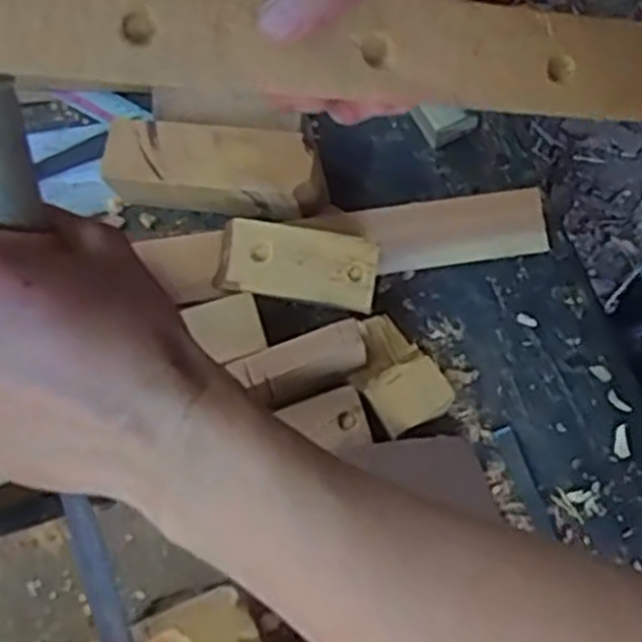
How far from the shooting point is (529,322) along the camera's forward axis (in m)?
0.593

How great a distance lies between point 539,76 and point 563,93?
0.016 m

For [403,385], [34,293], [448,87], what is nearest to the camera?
[34,293]

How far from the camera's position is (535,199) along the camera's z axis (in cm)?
60.5

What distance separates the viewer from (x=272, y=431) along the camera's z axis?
25.8cm

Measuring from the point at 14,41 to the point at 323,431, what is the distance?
33.5cm

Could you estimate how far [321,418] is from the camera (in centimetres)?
52.0

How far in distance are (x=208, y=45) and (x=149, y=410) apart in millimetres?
120

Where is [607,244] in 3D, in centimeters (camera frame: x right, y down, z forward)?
(46.0, -12.8, 127.9)

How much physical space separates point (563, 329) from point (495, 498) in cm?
13.0

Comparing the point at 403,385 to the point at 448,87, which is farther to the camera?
the point at 403,385

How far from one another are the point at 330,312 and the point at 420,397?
90mm

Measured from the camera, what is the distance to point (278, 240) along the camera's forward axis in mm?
540

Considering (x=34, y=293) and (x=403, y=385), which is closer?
(x=34, y=293)

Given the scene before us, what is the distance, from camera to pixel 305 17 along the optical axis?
0.255 m

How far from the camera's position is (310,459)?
25.4cm

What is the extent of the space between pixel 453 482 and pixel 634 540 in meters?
0.118

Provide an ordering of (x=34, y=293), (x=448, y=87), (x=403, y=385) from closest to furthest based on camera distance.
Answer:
1. (x=34, y=293)
2. (x=448, y=87)
3. (x=403, y=385)

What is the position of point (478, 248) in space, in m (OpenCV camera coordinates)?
(0.119, -0.057, 0.601)

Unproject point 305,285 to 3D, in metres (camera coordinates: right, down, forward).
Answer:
(-0.010, -0.027, 0.547)

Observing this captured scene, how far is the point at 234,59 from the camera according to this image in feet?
0.861

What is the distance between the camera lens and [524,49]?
0.310 meters
